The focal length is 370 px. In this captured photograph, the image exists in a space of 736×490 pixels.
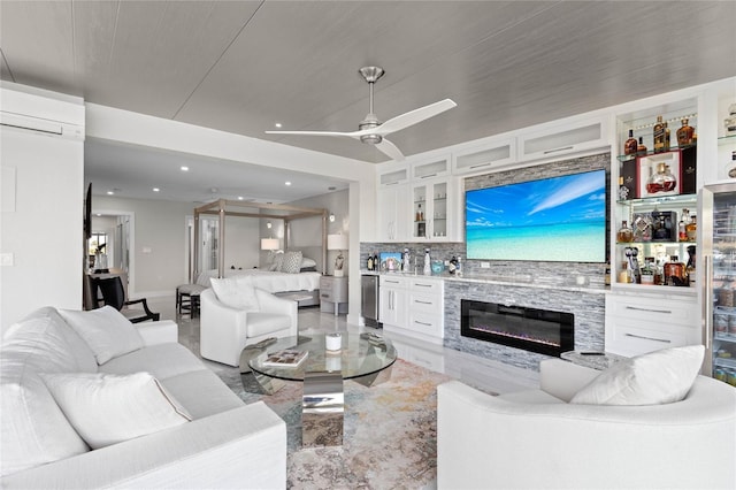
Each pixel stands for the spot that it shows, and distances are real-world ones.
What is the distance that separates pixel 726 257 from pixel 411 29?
270 centimetres

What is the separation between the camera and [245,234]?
35.9ft

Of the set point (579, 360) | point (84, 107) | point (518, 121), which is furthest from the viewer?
point (518, 121)

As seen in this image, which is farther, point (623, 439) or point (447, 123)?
point (447, 123)

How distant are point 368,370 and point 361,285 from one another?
136 inches

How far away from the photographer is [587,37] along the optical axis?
2330 millimetres

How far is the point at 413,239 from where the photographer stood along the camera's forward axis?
5410mm

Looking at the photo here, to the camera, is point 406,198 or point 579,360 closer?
point 579,360

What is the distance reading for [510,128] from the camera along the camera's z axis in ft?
13.6

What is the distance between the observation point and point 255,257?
1112 cm

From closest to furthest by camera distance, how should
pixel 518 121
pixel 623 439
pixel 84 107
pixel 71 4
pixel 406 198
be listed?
pixel 623 439 → pixel 71 4 → pixel 84 107 → pixel 518 121 → pixel 406 198

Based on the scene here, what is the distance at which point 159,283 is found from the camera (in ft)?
30.6

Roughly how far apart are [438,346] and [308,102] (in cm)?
317

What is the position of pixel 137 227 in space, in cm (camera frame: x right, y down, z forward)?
(-565, -44, 902)

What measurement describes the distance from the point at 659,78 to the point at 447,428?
312 centimetres

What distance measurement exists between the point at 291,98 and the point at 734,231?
3.57m

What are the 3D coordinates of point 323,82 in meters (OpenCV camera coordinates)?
(-0.36, -1.33, 3.00)

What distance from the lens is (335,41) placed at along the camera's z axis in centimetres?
242

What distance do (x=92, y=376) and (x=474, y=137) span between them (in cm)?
431

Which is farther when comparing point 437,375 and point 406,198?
point 406,198

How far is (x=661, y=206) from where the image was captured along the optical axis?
334 cm

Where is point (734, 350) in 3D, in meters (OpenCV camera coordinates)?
(2.68, 0.77, 2.69)

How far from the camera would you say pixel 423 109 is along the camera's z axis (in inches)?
91.8
